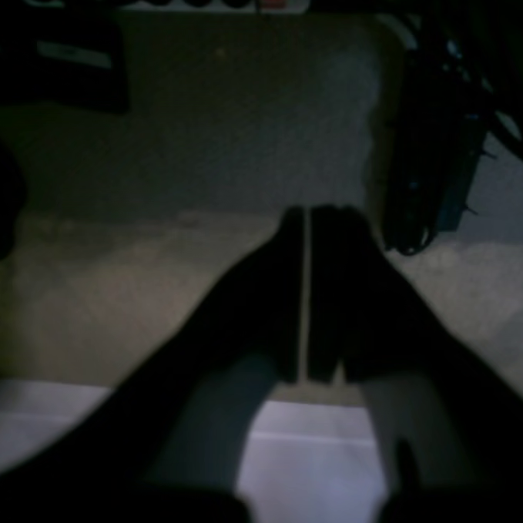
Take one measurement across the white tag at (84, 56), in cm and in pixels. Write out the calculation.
True size ≈ 9.8 cm
Edges: (37, 47), (111, 61)
Size in pixels = sqrt((111 - 37)^2 + (61 - 47)^2) = 75 px
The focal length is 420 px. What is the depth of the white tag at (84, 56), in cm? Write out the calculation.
Depth = focal length * true size / size in pixels = 420 * 9.8 / 75 = 54.9 cm
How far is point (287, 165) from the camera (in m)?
0.641
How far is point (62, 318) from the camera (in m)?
0.907
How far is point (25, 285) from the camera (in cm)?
85.0
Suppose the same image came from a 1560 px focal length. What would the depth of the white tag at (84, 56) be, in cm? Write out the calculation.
Depth = focal length * true size / size in pixels = 1560 * 9.8 / 75 = 203.8 cm
